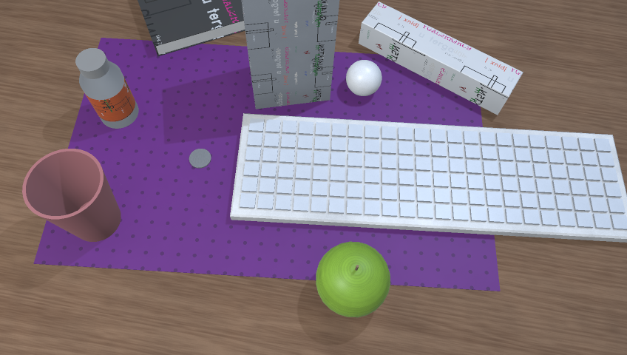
Q1. What's the depth of the spot at pixel <312, 256> in this frame?
A) 10.0 inches
B) 47.3 inches
C) 21.8 inches
A1. C) 21.8 inches

Q2. What's the depth of the spot at pixel <4, 232> in this frame?
A) 48.1 inches
B) 10.0 inches
C) 21.9 inches
D) 4.5 inches
A2. C) 21.9 inches

Q3. What's the depth of the cup at <70, 191> in this frame?
A) 21.4 inches
B) 13.2 inches
A3. A) 21.4 inches

Q4. What's the depth of the bottle at <106, 89> in this frame?
A) 21.8 inches
B) 9.9 inches
A4. A) 21.8 inches

